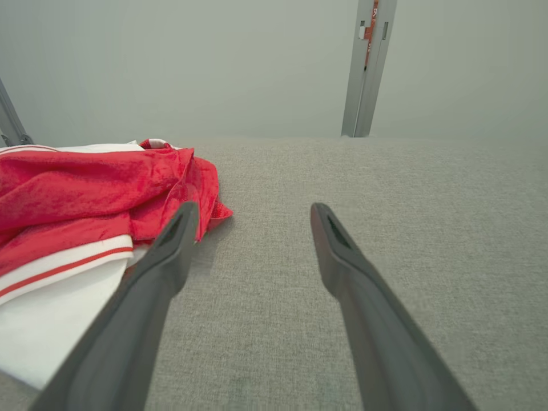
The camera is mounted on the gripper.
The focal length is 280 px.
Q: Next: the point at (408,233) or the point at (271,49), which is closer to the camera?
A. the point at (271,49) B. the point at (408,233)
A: B
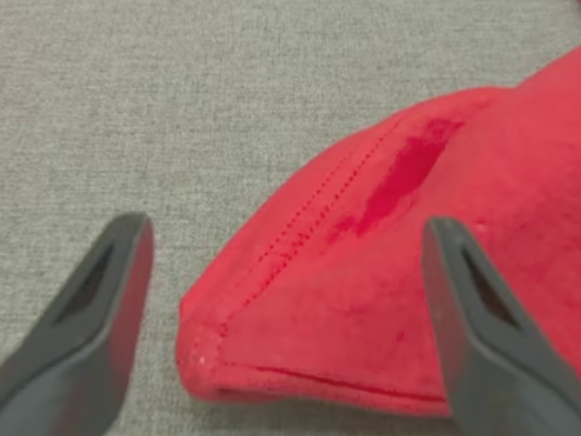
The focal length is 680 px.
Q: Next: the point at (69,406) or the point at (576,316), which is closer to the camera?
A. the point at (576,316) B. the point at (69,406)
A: B
